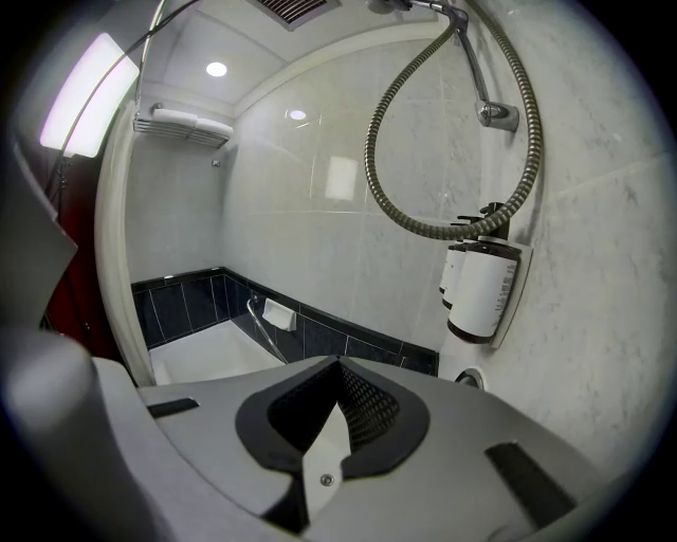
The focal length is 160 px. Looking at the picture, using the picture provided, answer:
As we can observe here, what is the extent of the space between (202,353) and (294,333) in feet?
2.560

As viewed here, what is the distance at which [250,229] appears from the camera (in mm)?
838

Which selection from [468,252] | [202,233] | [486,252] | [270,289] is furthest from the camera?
[202,233]

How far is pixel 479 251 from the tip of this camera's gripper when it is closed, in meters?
0.179

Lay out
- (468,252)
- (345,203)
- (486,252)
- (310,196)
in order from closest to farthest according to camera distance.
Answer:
(486,252)
(468,252)
(345,203)
(310,196)

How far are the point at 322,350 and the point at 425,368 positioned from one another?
1.500 feet

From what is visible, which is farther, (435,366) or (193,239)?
(193,239)

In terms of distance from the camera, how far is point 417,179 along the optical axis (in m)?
0.396

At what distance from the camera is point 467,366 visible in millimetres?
212

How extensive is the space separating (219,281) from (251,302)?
50.2cm

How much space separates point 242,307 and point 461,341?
1256mm

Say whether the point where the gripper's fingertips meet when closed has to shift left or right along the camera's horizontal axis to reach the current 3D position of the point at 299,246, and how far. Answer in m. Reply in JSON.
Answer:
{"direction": "left", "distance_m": 0.164}

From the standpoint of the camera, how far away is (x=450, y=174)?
0.348 m

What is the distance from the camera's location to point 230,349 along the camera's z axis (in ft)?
3.185

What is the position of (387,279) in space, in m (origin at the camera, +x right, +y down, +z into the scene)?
(0.152, 0.015, 0.501)

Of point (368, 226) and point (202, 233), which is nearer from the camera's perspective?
point (368, 226)

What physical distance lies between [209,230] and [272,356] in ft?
3.382

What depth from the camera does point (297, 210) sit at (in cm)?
63.4

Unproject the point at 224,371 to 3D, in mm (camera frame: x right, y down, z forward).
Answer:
(-742, 615, 805)

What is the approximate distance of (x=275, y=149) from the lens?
641mm

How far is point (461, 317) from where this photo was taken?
15.7 cm

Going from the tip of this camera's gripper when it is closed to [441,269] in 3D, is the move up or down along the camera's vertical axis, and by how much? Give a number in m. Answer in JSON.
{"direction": "up", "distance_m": 0.070}

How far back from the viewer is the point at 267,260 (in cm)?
80.0

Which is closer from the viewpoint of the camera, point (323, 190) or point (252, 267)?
point (323, 190)

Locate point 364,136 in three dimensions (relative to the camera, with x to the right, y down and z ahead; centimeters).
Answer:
(8.2, -47.2, 43.8)

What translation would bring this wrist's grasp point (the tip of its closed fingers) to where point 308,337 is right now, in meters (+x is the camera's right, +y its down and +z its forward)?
(-0.149, 0.250, 0.642)

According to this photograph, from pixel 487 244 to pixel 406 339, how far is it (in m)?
0.451
